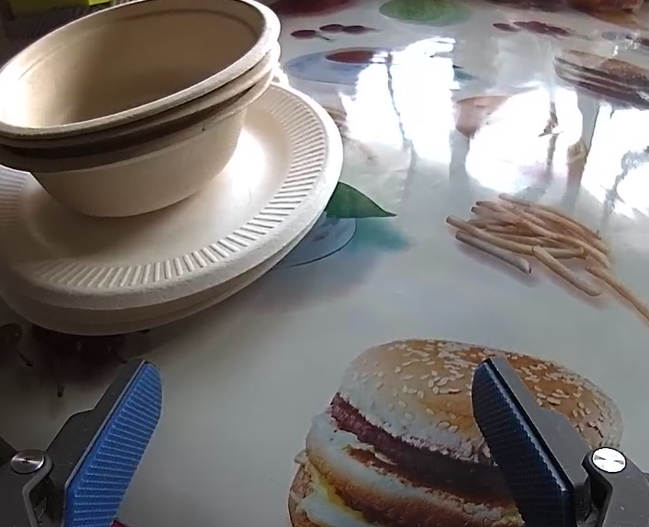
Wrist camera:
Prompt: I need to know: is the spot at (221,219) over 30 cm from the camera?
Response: Nope

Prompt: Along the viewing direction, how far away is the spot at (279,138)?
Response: Around 21.8 cm

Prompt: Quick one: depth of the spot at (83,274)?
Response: Around 15.3 cm

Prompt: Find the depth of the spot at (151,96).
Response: Around 21.8 cm

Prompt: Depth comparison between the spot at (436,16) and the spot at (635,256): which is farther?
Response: The spot at (436,16)

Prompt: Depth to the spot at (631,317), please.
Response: Around 14.3 cm

